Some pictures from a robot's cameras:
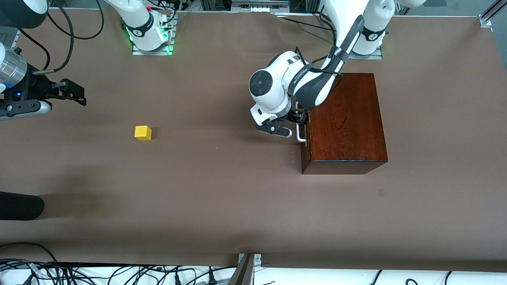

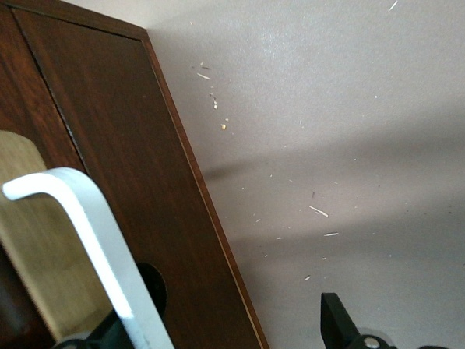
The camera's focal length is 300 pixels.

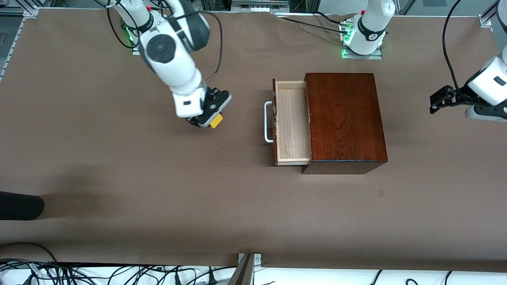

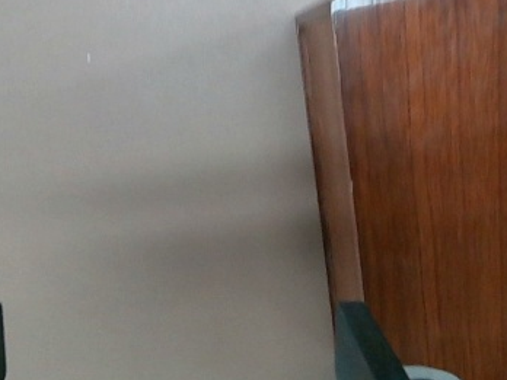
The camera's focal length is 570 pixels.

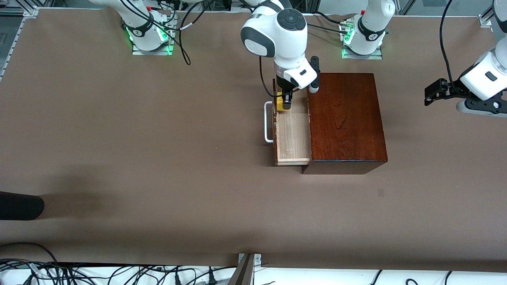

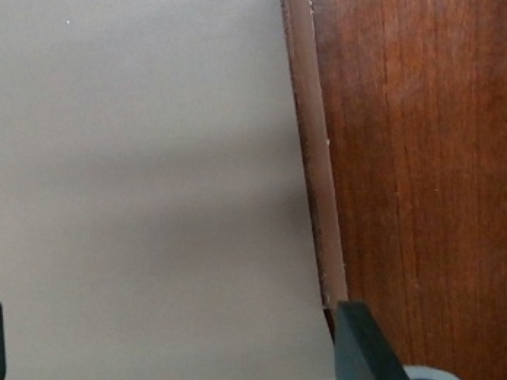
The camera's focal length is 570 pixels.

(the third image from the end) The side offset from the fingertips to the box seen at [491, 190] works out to 0.18 m right.
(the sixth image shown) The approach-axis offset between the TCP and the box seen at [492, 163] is 0.17 m.
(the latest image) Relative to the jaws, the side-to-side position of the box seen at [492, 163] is 0.18 m right.
